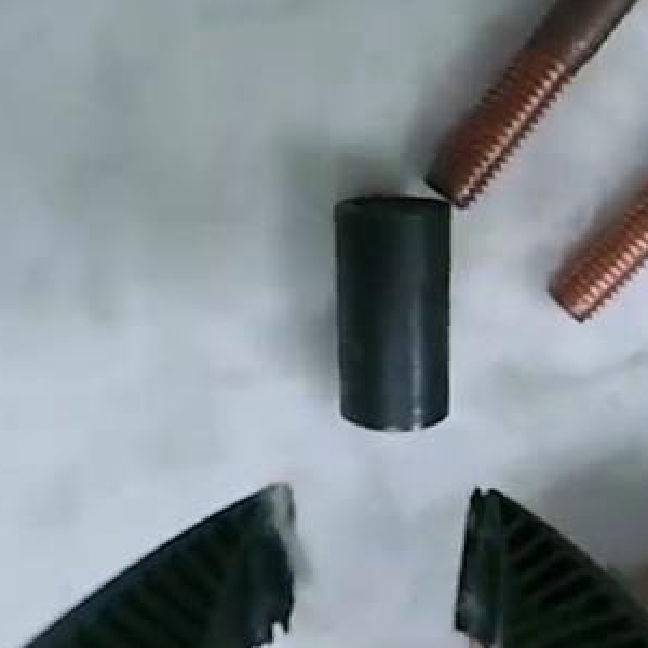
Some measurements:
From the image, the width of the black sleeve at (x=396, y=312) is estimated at 1.8 cm.
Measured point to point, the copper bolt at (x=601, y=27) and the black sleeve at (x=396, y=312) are 5.6 cm apart.
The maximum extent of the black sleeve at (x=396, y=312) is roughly 3.7 cm.
